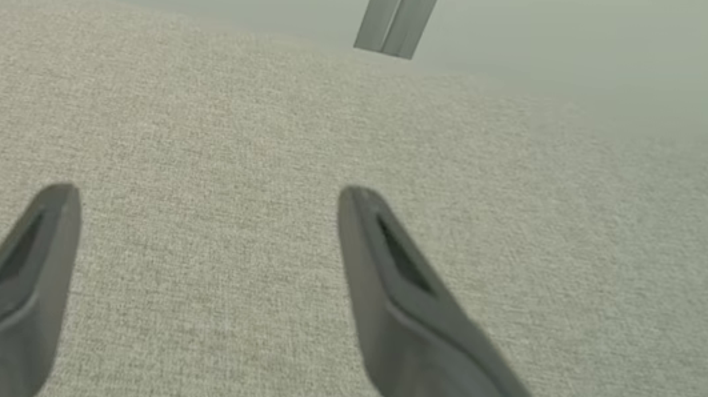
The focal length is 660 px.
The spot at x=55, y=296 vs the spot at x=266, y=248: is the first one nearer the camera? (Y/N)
Y.
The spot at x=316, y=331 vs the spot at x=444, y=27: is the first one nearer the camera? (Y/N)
Y.
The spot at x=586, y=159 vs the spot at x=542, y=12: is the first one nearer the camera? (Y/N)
Y.
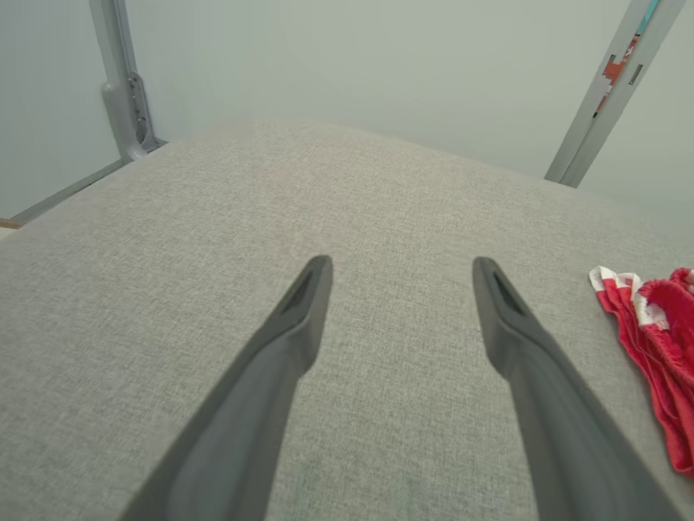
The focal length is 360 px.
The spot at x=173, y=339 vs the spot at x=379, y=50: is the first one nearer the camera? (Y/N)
Y.
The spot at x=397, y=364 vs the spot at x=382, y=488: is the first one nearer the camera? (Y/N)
N.
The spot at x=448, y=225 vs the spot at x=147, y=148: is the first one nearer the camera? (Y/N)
Y.
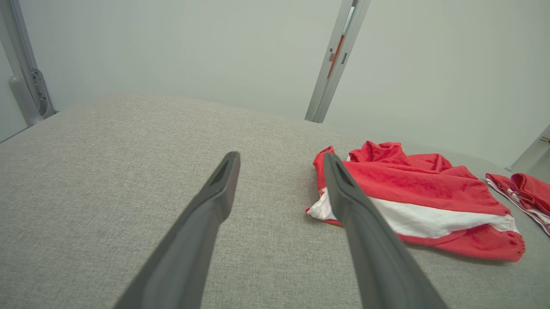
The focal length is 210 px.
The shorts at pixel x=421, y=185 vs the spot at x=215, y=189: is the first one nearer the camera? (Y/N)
N.
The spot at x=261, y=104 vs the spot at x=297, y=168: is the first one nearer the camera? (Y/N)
N.
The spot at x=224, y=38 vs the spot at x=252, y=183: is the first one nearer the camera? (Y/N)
N.
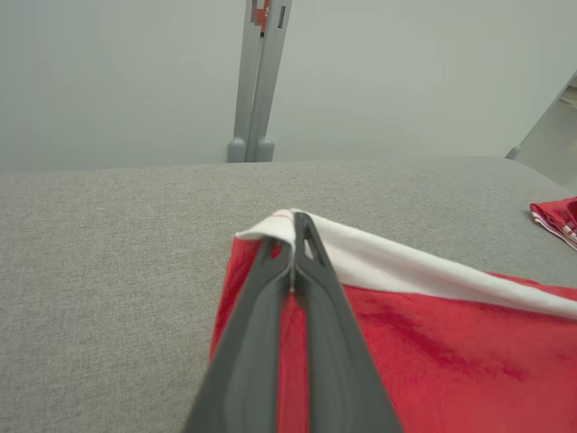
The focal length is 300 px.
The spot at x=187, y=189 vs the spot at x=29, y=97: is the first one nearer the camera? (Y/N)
Y.
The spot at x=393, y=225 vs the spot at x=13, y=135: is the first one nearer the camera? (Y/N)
Y.
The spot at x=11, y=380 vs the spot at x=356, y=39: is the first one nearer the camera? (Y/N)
Y.
